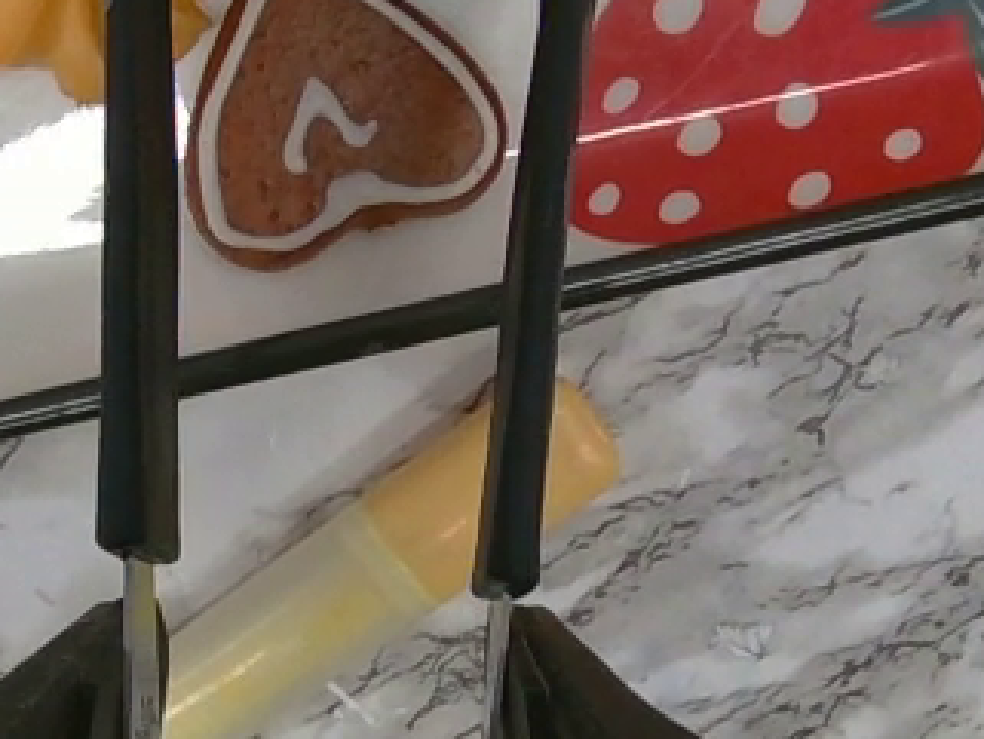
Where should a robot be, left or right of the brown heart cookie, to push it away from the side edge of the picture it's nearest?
left
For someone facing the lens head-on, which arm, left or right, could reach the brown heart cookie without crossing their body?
right
